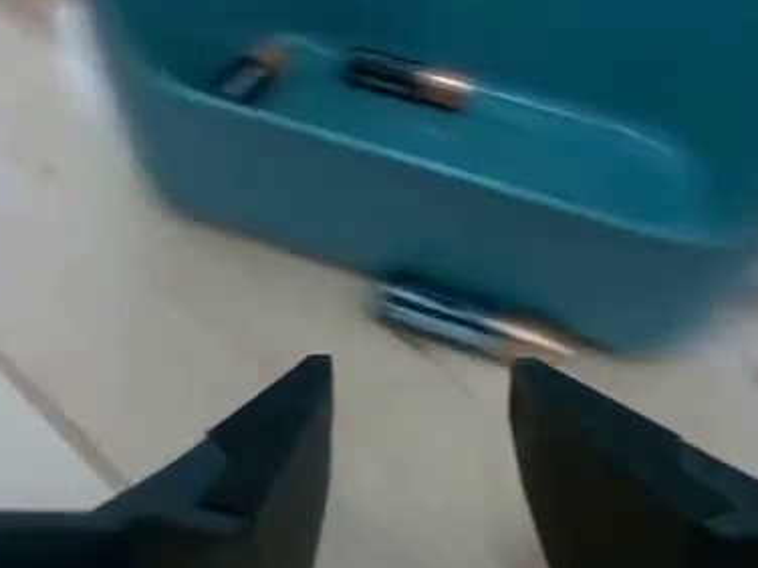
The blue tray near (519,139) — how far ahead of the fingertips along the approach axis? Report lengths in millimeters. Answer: 152 millimeters or so.
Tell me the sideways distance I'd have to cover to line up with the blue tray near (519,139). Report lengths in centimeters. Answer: 4.9 centimeters right, more or less.
